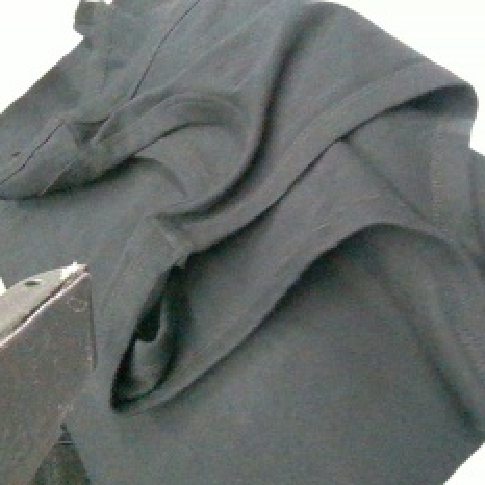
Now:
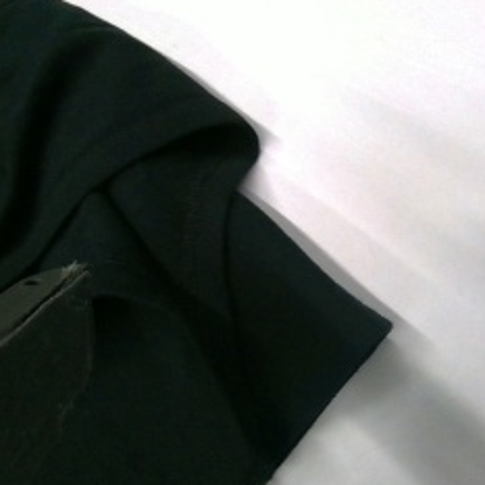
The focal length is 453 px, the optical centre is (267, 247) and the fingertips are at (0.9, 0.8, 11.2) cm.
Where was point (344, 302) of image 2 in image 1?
out of view
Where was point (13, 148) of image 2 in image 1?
[258, 102]
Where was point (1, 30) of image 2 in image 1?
[224, 3]
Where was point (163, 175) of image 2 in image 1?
[405, 127]
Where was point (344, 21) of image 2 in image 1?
out of view
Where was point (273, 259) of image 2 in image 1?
out of view
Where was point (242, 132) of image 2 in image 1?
[469, 92]
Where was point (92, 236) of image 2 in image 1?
[347, 176]
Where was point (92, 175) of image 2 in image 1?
[338, 126]
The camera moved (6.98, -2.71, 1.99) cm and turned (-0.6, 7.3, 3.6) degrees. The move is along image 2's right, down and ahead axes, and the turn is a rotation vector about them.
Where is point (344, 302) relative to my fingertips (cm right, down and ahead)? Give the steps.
Match in image 1: out of view, so can't triangulate
Estimated depth ~ 15.0 cm
Right of the camera = (x - centre x) * depth / focal length = (344 - 267) * 15.0 / 453 = 2.5 cm
Down from the camera = (y - centre y) * depth / focal length = (302 - 247) * 15.0 / 453 = 1.8 cm
From the fingertips = (right, down, depth) - fingertips = (2.5, 1.8, 15.0) - (0.9, 0.8, 11.2) = (1.6, 1.0, 3.8) cm
If I closed now, would that point be between the fingertips? no
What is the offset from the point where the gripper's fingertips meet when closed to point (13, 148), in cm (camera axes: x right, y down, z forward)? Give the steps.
Match in image 1: (258, 102)
Lens distortion: small
With the camera's turn undone = (258, 102) rotated by (0.6, -7.3, -3.6) degrees = (190, 98)
Disparity in x = 190 - 13 = 177 px
Pixels from centre = 190 - 267 = -77 px
Depth = (focal length * move right - pixels from centre * move ahead) / disparity = (453 * 6.98 - (-77) * 1.99) / 177 = (3161.94 - (-153.23)) / 177 = 3315.17 / 177 = 18.7 cm
Right of the camera = (x - centre x) * depth / focal length = (13 - 267) * 18.7 / 453 = -10.5 cm
Down from the camera = (y - centre y) * depth / focal length = (148 - 247) * 18.7 / 453 = -4.1 cm
From the fingertips = (right, down, depth) - fingertips = (-10.5, -4.1, 18.7) - (0.9, 0.8, 11.2) = (-11.4, -4.9, 7.5) cm
If I closed now, would that point be between the fingertips? no
